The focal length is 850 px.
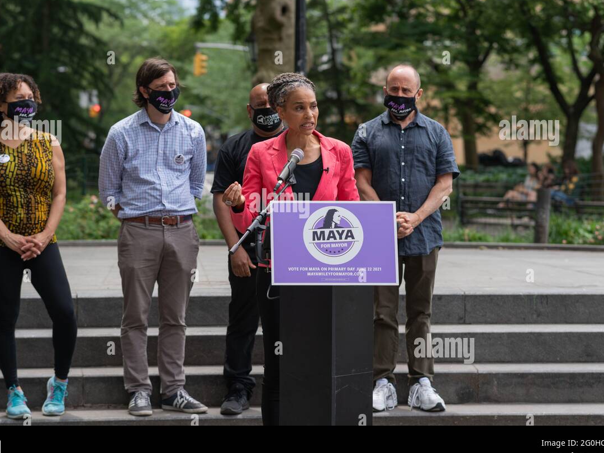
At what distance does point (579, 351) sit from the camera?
6.49m

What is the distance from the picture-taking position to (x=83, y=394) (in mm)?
5879

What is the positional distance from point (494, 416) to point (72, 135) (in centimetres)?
2219

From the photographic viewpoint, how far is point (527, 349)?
6.47 metres

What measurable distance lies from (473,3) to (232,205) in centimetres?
2649

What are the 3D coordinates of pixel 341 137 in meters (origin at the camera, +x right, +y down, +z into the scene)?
(1.06, -2.42, 22.94)

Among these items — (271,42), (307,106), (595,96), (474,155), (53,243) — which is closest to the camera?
(307,106)

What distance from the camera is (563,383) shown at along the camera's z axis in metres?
6.17

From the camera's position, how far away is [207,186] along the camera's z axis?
826 inches

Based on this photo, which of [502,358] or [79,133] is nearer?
[502,358]

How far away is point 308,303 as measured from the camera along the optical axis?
4.20 m

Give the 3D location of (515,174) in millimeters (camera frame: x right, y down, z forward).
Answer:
(6135, -1490, 24475)

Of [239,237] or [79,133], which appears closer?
[239,237]

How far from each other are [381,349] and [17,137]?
278cm

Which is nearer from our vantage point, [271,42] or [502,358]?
[502,358]

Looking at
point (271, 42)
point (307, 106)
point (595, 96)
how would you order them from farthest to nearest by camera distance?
1. point (595, 96)
2. point (271, 42)
3. point (307, 106)

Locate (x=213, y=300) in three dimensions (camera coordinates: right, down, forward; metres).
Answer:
(-0.70, 0.59, 6.70)

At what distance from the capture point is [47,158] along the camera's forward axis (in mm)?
5482

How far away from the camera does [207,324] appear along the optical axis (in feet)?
22.0

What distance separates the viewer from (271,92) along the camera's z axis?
184 inches

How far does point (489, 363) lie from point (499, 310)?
1.81 ft

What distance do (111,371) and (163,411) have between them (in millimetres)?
601

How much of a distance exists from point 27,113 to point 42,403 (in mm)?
2028
